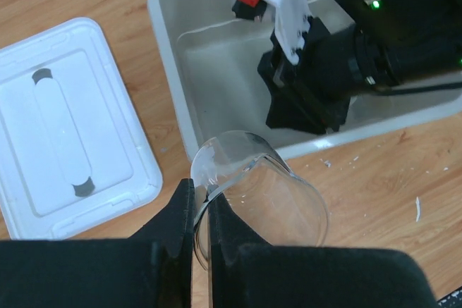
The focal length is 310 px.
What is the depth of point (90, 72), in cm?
45.1
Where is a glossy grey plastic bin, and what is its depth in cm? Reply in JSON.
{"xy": [214, 45], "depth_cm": 45.3}
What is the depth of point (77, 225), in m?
0.414
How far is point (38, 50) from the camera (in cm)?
45.2
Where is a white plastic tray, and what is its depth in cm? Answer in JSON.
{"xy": [74, 171], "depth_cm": 42.8}
